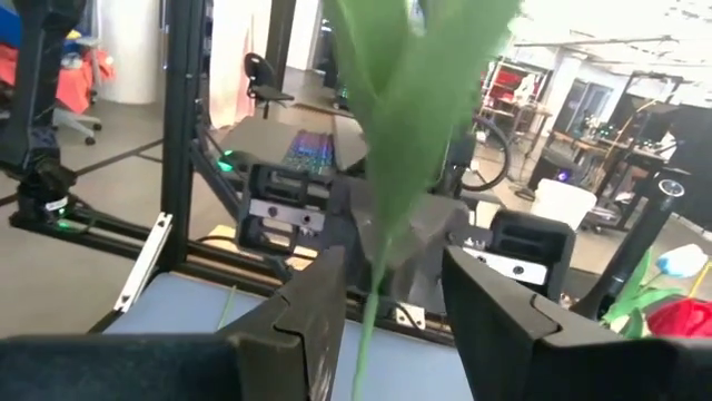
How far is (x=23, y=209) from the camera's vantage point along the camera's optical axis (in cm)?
58.9

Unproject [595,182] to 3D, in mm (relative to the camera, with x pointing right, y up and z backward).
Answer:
(2828, 253, -4294)

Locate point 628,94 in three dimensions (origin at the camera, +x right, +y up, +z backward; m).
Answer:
(3.155, 1.287, -4.198)

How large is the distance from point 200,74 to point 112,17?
3722 mm

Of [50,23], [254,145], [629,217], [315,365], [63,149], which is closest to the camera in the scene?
[315,365]

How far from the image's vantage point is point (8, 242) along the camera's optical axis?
1720mm

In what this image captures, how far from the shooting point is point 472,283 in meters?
0.082

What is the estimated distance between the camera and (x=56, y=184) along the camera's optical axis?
59.6 centimetres

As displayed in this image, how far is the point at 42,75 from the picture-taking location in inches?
21.22

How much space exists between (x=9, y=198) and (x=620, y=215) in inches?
212.68

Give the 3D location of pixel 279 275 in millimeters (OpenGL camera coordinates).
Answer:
(-135, -120, -598)

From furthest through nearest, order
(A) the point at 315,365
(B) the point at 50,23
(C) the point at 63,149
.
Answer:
(C) the point at 63,149, (B) the point at 50,23, (A) the point at 315,365

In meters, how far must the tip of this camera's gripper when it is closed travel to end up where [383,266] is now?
0.011

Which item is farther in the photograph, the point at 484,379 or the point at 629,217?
the point at 629,217

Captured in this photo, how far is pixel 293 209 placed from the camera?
20.5 cm

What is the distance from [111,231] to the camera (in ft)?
2.102

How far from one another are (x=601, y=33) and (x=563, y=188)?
2.479m

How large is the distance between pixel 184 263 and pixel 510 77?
4868 millimetres

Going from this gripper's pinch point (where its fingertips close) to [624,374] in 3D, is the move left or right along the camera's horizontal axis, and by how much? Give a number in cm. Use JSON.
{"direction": "right", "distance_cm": 2.0}

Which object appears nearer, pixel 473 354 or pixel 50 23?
pixel 473 354

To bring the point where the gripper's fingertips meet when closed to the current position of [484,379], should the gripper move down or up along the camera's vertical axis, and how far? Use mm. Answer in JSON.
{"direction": "down", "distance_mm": 19}

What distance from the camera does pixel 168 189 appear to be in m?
0.543

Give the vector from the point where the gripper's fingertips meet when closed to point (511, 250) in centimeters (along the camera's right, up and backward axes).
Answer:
(7.3, -0.7, -8.9)

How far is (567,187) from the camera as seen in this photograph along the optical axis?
3.090m

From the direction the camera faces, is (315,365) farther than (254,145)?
No

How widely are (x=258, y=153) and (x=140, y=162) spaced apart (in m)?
2.368

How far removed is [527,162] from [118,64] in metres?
4.776
